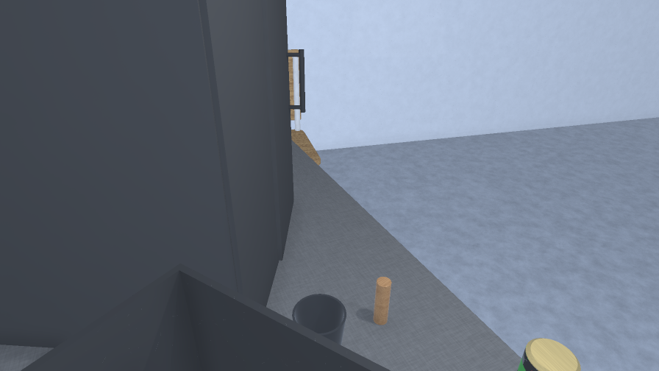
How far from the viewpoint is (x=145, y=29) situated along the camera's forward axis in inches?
13.84

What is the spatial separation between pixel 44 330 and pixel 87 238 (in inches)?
8.05

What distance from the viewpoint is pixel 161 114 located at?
389mm

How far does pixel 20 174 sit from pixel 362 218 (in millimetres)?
632

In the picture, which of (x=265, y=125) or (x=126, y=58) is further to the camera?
(x=265, y=125)

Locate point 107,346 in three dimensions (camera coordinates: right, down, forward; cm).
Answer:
(-20.1, 14.5, 34.7)

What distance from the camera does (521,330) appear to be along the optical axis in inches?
55.82

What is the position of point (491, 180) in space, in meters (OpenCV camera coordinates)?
(1.052, -0.031, 2.493)

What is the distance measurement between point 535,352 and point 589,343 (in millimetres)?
1247

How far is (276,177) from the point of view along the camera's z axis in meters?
0.667

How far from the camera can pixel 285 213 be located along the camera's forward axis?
0.793m

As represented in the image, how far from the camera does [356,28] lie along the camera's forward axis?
2.575 metres

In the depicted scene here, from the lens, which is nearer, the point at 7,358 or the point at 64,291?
the point at 64,291

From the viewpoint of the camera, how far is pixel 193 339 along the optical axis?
0.445 m

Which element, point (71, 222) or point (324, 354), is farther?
point (71, 222)

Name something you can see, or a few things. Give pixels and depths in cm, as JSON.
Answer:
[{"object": "cylinder", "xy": [382, 300], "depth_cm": 59.1}]

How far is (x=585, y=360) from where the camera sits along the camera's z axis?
1.309 m

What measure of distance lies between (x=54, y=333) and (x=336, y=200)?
60.9cm
